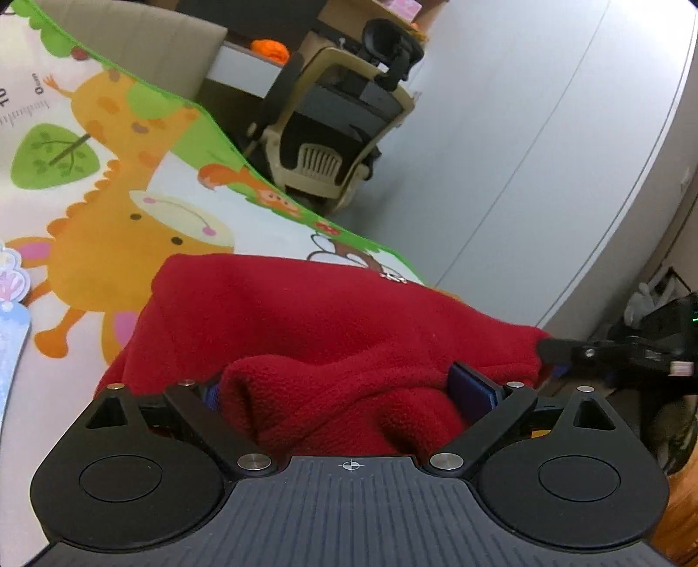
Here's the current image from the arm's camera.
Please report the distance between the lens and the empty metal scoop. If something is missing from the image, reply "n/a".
n/a
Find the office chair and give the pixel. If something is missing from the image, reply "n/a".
(336,127)
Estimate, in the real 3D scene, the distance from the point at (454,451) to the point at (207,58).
138.5 centimeters
